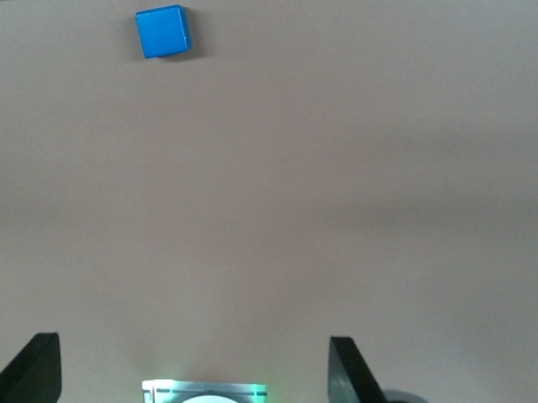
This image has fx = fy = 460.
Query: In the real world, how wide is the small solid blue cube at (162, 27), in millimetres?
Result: ~52 mm
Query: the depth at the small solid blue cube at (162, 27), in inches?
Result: ~20 in
